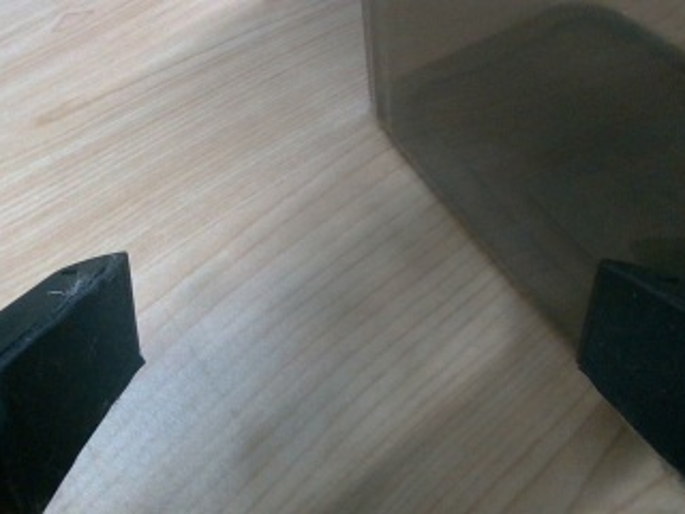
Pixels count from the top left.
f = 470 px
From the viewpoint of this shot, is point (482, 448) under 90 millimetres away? No
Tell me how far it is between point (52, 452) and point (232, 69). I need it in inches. 6.8 inches
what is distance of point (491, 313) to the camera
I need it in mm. 142 millimetres
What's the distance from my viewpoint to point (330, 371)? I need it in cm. 13.5 centimetres
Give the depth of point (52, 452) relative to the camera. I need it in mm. 63 millimetres
